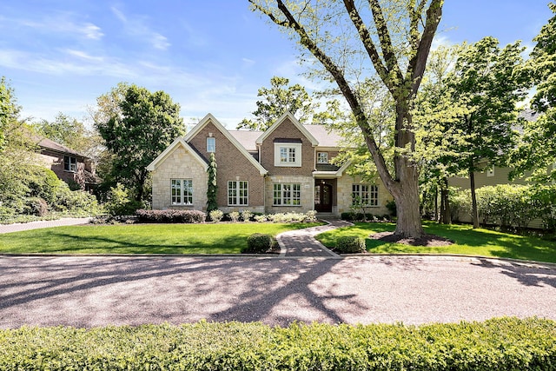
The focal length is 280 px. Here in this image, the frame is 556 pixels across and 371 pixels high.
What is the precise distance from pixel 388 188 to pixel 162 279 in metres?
10.2

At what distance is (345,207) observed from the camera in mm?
23547

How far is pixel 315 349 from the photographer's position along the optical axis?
2998 mm

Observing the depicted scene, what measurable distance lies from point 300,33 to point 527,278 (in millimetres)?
11069

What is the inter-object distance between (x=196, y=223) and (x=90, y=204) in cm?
1280

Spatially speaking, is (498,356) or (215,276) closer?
(498,356)

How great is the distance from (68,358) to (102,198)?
30.7 metres

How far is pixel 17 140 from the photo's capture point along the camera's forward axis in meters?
20.3

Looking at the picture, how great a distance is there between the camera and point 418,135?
12.0 m

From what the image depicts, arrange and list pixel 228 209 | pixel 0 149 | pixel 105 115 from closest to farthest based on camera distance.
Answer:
pixel 0 149
pixel 228 209
pixel 105 115

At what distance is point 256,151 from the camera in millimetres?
25141

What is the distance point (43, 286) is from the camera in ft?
22.1

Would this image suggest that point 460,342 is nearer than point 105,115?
Yes

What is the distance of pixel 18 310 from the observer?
5359 mm

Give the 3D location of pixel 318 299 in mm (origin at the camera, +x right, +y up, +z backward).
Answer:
(850, -2395, -5973)

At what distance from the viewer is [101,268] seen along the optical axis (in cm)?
823

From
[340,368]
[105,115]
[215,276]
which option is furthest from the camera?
[105,115]

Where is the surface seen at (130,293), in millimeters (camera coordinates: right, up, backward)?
(-3270, -2392, -6301)

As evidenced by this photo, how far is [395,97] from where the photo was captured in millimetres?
12023

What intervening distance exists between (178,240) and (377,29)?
40.2 feet

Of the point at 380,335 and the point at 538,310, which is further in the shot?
the point at 538,310

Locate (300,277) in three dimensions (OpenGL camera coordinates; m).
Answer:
(0.58, -2.43, -7.48)

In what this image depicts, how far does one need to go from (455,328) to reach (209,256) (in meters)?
7.77
